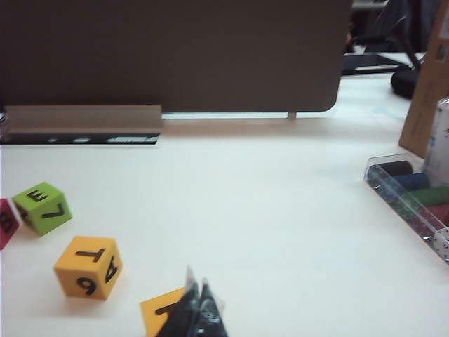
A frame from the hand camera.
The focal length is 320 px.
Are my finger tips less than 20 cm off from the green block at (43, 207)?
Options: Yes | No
No
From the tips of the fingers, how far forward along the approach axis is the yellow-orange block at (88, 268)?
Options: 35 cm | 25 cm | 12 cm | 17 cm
17 cm
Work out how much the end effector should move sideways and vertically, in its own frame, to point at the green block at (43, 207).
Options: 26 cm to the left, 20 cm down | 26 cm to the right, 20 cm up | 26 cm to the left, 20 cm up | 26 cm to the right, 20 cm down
26 cm to the left, 20 cm down
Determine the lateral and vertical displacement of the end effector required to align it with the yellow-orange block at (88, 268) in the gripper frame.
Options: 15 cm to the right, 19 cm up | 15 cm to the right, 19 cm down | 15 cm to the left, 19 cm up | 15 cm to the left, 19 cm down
15 cm to the left, 19 cm down
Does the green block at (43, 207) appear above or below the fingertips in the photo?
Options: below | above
above
